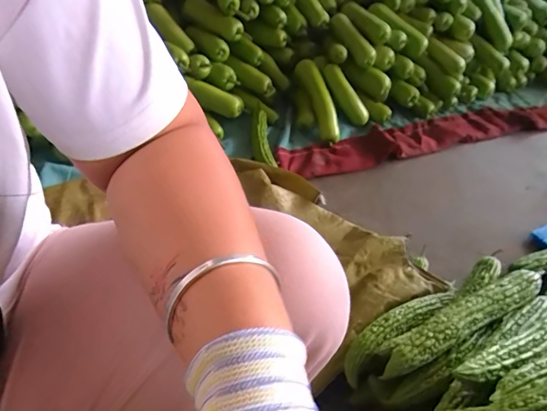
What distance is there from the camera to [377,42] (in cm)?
111.2

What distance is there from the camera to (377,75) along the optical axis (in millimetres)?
1083

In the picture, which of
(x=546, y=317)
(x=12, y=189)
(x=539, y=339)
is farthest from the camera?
(x=546, y=317)

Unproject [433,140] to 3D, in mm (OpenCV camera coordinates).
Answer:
(463, -187, 1095)

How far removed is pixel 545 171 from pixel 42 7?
4.160 feet

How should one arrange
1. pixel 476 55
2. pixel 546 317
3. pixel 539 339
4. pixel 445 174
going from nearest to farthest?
pixel 539 339, pixel 546 317, pixel 445 174, pixel 476 55

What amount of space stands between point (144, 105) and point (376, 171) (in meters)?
0.861

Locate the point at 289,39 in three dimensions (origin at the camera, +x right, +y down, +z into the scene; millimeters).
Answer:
(48, -496, 1133)

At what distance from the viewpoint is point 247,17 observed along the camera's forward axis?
3.481 feet

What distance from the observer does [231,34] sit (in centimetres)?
107.9

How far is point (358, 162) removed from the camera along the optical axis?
1.025 m

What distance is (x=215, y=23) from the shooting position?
1093 mm

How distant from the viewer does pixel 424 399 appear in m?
0.496

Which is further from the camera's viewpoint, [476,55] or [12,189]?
[476,55]

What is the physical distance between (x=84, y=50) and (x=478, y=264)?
0.687 metres

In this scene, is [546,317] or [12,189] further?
[546,317]

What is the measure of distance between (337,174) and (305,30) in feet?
1.609

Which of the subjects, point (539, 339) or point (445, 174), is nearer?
point (539, 339)

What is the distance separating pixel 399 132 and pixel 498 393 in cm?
82.7

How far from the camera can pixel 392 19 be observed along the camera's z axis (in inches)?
46.17

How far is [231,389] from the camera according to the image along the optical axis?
0.458 feet

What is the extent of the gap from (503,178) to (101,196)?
3.549 feet

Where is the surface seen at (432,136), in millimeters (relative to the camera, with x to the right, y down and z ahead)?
(485, -211, 1154)
